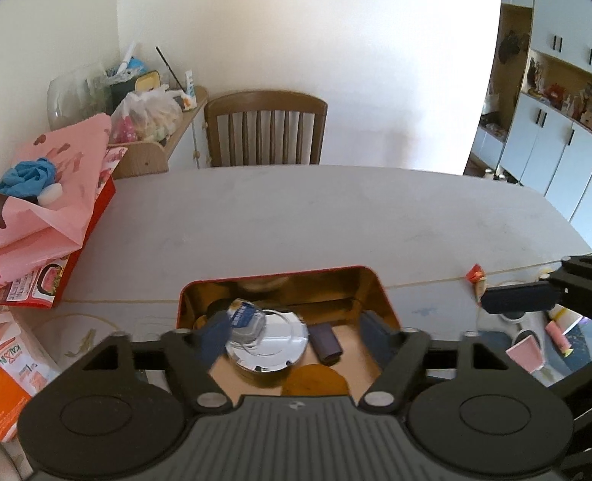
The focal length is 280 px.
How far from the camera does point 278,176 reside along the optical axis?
51.3cm

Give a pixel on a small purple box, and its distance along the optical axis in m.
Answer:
(326, 339), 0.252 m

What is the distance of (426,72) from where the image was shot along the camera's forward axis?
98.4 centimetres

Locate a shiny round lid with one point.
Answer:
[278,346]

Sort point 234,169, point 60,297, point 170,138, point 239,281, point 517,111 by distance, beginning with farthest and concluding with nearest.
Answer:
point 517,111 > point 170,138 > point 234,169 > point 60,297 > point 239,281

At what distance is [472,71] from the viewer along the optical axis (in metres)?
0.969

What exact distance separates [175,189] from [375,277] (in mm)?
385

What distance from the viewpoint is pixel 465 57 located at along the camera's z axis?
3.033 feet

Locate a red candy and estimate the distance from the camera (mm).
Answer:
(475, 274), 325 mm

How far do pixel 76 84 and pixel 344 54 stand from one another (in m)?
0.923

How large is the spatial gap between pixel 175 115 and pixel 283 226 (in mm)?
453

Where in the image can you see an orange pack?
[13,379]

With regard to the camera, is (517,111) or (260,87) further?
(517,111)

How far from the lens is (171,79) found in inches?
32.14

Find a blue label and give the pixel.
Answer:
[246,323]

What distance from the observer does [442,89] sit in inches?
40.97

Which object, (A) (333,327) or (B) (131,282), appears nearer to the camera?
(A) (333,327)

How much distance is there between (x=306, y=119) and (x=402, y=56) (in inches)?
19.80

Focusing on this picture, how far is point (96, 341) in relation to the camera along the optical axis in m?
0.247

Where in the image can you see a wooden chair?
(266,101)

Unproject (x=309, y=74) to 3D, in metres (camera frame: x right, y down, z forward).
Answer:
(0.053, -0.644, 0.975)

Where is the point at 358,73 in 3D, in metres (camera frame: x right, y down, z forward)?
(0.249, -0.671, 0.983)

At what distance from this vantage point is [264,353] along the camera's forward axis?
231 mm
